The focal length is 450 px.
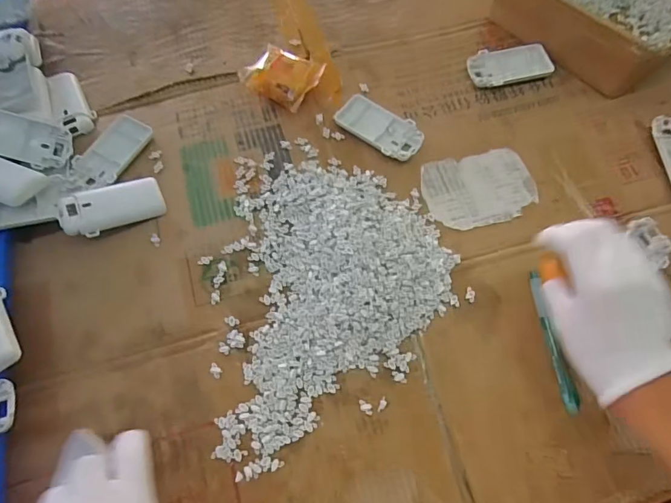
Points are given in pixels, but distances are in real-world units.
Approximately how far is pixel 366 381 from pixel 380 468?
0.228 feet

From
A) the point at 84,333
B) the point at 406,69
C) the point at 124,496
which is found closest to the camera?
the point at 124,496

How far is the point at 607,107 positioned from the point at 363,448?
0.452m

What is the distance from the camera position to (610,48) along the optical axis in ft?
1.557

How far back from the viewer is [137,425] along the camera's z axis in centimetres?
37.7

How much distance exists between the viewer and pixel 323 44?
546mm

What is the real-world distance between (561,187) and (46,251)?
0.521 meters

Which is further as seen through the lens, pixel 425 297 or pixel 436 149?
pixel 436 149

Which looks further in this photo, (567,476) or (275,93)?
(275,93)

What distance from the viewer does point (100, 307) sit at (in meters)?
0.423

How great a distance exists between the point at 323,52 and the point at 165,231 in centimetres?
28.4

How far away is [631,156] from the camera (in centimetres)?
48.2

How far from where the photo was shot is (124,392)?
1.277 feet

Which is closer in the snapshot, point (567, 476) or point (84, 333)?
point (567, 476)

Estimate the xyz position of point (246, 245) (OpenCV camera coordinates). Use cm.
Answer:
(-8.7, -0.6, 44.2)

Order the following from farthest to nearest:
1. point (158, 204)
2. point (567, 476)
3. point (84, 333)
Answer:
point (158, 204) → point (84, 333) → point (567, 476)

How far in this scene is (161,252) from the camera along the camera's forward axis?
44.1 centimetres

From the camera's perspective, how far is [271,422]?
1.254 ft

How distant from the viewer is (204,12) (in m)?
0.576

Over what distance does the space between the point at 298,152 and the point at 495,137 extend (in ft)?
0.715

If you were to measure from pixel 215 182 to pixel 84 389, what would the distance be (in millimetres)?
229

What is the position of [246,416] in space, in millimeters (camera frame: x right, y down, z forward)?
(-76, 141, 384)

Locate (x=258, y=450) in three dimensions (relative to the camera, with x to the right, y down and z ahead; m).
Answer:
(-0.064, 0.166, 0.375)
